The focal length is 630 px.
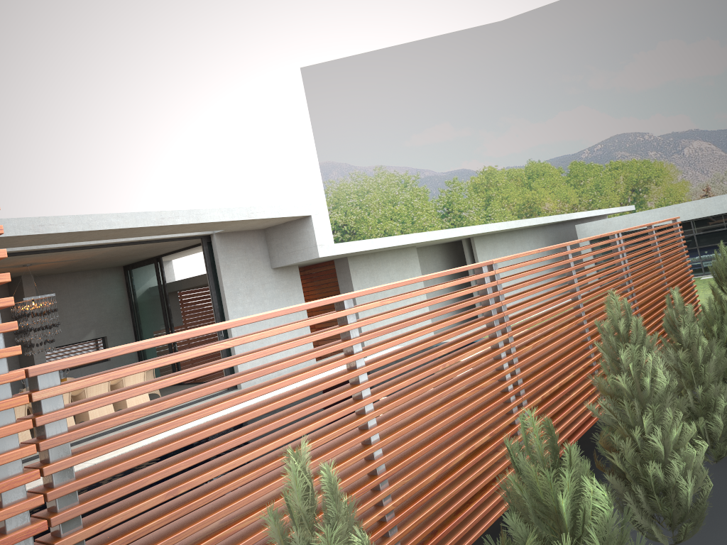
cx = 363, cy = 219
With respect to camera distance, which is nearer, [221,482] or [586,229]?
[221,482]

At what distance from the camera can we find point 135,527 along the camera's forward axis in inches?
94.7

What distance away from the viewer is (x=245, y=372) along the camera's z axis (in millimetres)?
2998

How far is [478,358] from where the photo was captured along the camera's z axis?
4.68m

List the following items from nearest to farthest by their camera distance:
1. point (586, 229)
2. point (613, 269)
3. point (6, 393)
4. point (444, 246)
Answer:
point (6, 393)
point (613, 269)
point (444, 246)
point (586, 229)

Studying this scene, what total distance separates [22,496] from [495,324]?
3.61 m

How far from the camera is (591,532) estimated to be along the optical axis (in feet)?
10.3

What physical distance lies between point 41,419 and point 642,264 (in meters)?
7.97

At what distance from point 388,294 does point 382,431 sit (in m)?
13.7

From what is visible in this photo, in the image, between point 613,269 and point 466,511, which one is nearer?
point 466,511

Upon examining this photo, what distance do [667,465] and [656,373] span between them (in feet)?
2.24

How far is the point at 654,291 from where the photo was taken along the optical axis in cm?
882

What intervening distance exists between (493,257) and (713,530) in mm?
16976

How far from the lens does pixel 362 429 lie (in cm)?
357

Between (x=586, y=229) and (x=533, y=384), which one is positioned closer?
(x=533, y=384)

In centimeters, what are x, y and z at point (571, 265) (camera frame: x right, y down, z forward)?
(216, 48, 651)

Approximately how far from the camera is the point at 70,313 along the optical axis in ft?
50.3

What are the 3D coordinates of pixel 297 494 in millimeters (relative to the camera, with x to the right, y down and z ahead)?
(-213, 881, 2012)

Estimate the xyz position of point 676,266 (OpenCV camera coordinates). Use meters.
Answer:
(5.04, 0.75, 10.12)

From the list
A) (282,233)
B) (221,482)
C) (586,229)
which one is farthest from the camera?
(586,229)

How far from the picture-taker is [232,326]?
115 inches

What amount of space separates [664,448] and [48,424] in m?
4.16

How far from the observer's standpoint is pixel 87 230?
9439mm
